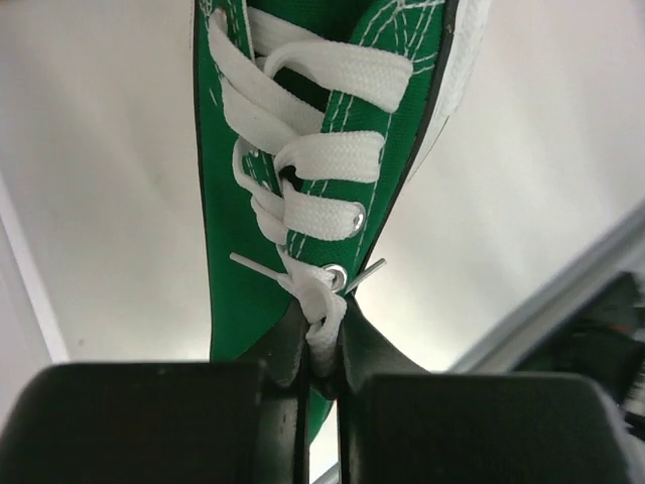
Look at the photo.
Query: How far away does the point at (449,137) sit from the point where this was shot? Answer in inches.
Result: Approx. 11.9 in.
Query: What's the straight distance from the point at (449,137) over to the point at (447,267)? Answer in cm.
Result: Approx. 10.3 cm.
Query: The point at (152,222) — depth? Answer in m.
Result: Approx. 0.249 m.
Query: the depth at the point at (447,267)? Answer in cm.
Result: Approx. 32.4 cm.
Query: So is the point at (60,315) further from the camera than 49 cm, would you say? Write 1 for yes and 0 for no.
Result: 0
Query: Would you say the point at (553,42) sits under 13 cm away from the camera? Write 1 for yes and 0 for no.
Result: 0
